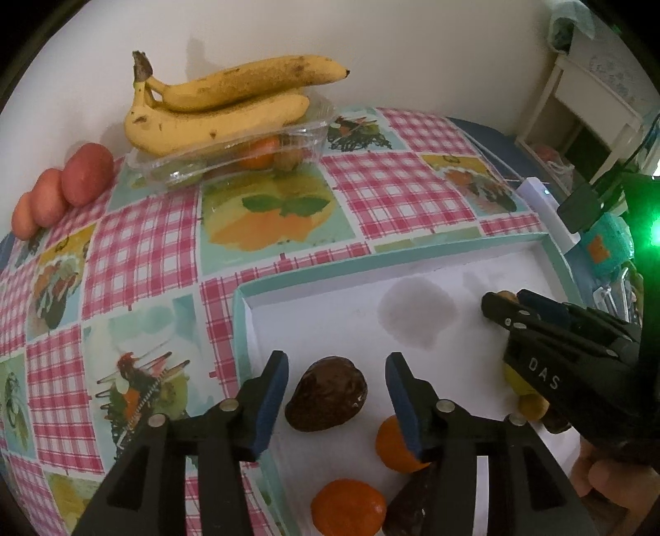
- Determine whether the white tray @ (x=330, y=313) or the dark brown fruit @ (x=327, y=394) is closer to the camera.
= dark brown fruit
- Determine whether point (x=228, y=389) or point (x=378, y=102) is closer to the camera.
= point (x=228, y=389)
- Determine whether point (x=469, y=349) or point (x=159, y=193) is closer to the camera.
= point (x=469, y=349)
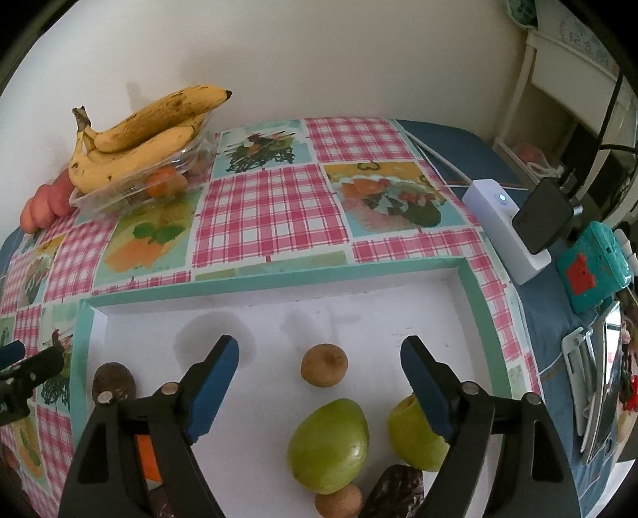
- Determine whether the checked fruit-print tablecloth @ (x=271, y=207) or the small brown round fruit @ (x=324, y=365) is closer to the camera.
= small brown round fruit
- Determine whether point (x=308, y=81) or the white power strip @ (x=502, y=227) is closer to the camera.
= white power strip @ (x=502, y=227)
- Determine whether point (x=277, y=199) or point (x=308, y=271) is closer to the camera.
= point (x=308, y=271)
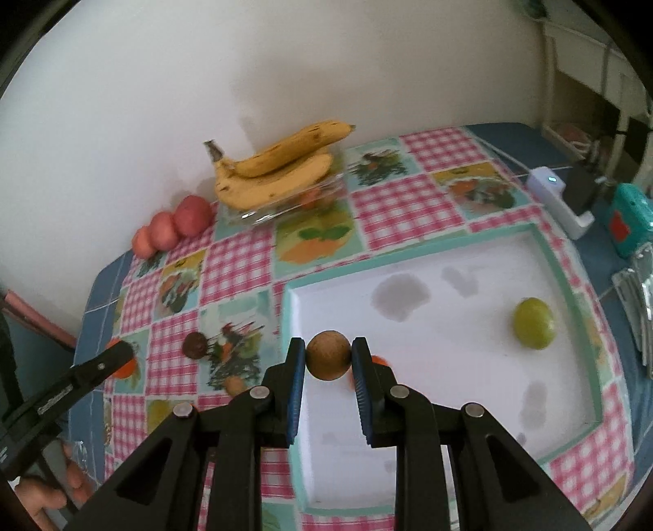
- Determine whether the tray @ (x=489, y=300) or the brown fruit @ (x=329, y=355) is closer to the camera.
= brown fruit
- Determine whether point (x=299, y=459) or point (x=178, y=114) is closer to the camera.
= point (x=299, y=459)
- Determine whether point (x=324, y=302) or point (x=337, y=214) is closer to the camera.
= point (x=324, y=302)
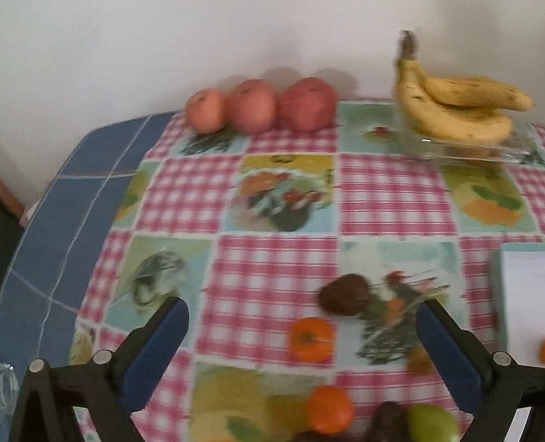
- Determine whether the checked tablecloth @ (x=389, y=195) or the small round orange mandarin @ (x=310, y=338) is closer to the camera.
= small round orange mandarin
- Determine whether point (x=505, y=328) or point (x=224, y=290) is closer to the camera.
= point (x=505, y=328)
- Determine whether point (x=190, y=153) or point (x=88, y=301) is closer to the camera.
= point (x=88, y=301)
